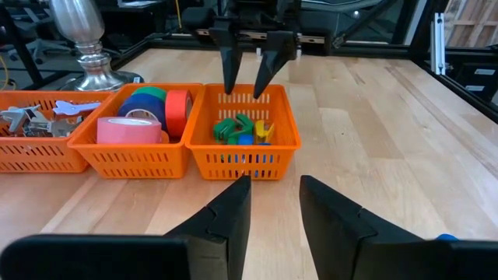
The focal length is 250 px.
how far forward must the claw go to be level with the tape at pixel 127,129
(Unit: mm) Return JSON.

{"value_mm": 152}

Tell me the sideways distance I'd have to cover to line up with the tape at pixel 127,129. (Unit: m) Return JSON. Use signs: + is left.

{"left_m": 0.138}

